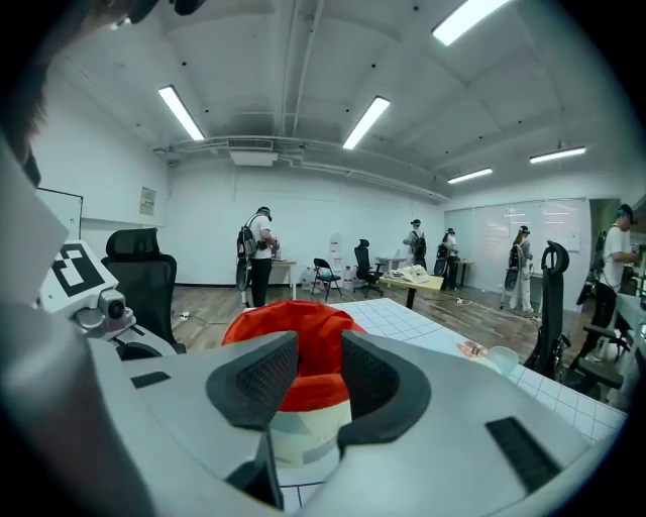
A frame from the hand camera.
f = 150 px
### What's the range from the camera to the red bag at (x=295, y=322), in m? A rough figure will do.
Approx. 0.23 m.

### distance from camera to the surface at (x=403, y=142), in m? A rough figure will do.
Approx. 3.13 m.

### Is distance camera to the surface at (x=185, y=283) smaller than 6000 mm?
Yes.

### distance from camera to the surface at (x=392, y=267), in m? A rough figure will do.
Approx. 3.58 m.

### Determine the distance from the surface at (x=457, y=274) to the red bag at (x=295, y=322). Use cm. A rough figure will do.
Approx. 540 cm.

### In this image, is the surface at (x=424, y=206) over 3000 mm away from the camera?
Yes.

